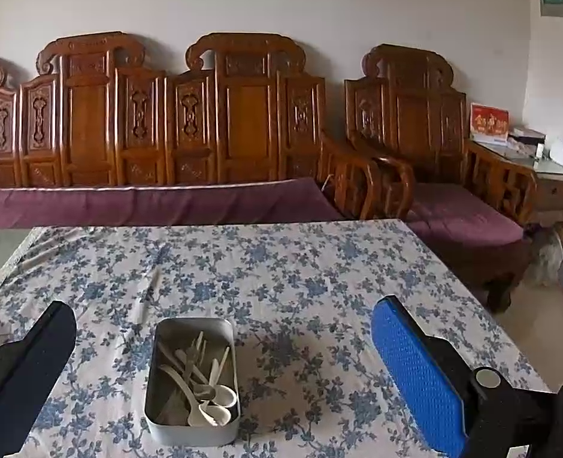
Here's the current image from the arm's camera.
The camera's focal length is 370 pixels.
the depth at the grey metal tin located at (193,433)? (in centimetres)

39.9

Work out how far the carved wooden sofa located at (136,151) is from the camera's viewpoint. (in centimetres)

146.0

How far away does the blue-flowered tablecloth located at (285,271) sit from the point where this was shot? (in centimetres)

80.8

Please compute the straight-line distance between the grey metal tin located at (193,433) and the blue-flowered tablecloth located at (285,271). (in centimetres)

45.4

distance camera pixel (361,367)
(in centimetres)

57.4

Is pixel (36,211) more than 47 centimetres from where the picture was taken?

Yes

